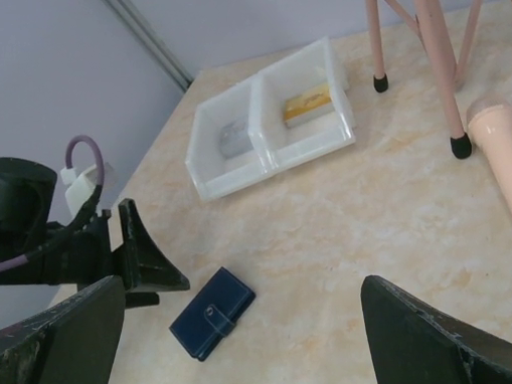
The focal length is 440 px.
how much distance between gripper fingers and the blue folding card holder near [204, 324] 39.0 cm
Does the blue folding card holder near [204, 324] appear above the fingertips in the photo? no
